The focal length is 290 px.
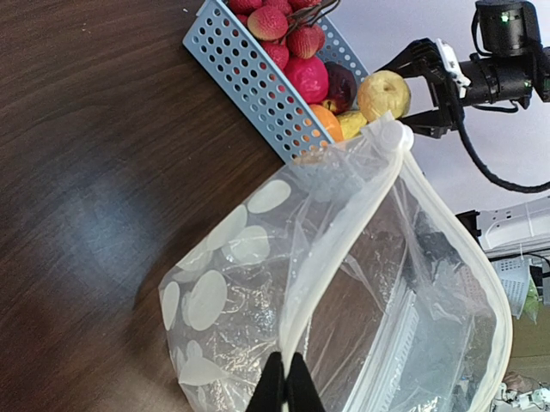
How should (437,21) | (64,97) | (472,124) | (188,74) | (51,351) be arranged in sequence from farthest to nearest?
(472,124) > (437,21) > (188,74) > (64,97) > (51,351)

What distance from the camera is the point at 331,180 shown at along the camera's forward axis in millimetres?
137

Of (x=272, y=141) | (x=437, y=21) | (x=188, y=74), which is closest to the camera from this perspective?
(x=188, y=74)

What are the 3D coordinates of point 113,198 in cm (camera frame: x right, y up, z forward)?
(-13.9, 1.3, 21.0)

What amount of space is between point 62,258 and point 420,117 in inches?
14.84

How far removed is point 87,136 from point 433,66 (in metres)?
0.312

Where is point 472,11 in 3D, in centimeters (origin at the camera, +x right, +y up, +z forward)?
(37.7, 40.3, 38.9)

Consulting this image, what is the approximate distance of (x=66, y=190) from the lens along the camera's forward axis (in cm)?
18.4

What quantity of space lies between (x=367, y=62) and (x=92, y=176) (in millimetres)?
594

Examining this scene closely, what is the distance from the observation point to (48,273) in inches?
6.41

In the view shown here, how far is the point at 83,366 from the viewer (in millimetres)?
163

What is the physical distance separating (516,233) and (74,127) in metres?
0.634

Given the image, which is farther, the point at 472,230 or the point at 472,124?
the point at 472,124

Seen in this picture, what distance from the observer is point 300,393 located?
0.066 m

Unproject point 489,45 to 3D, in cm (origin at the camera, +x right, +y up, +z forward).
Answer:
(22.9, 18.7, 22.4)

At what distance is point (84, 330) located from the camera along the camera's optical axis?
0.172 metres

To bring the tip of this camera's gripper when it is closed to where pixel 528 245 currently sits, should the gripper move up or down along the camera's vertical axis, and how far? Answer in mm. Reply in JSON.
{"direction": "down", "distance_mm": 30}

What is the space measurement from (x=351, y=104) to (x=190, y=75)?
0.763 feet

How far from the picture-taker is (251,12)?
253mm

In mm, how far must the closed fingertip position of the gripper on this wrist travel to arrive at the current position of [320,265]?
38

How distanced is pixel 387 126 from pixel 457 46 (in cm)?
54.1

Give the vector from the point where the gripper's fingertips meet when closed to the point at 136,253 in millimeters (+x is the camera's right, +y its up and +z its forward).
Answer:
(-121, 21, 122)

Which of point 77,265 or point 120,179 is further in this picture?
point 120,179

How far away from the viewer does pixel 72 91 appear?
0.636 feet

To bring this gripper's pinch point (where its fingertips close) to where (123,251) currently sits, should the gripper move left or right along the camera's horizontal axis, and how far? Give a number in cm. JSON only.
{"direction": "left", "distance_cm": 12.9}

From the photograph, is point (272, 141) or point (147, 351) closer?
point (147, 351)

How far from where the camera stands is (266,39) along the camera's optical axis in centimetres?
24.5
